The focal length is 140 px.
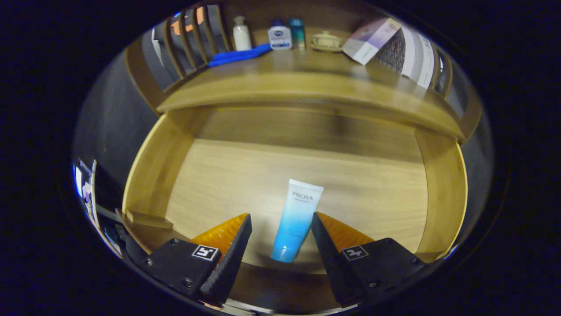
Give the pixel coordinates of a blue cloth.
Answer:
(239, 55)

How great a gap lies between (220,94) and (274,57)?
0.178 meters

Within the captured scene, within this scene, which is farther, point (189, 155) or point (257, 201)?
point (189, 155)

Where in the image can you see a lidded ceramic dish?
[326, 41]

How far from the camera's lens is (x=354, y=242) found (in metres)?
0.077

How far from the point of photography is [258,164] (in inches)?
8.66

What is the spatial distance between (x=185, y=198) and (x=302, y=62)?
0.339 metres

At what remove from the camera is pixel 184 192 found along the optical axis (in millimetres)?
204

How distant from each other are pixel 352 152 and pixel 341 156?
0.078ft

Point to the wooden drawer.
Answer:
(154,166)

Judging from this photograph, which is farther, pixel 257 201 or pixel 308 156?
pixel 308 156

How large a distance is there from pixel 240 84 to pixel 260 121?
127 mm

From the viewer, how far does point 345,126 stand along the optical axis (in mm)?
242

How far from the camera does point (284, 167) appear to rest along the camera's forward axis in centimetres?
21.3

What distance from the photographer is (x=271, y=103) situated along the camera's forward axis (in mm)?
273

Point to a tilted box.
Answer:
(370, 39)

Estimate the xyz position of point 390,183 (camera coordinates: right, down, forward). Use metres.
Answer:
(0.171, 0.042, 0.175)

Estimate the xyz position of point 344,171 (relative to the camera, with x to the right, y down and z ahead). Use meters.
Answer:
(0.089, 0.019, 0.198)

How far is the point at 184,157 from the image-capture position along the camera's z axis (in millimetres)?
243

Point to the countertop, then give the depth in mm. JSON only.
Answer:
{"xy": [280, 85], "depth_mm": 129}

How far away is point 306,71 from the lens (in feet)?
0.488

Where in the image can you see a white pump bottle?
(241, 34)

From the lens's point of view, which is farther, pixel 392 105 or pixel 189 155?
pixel 189 155
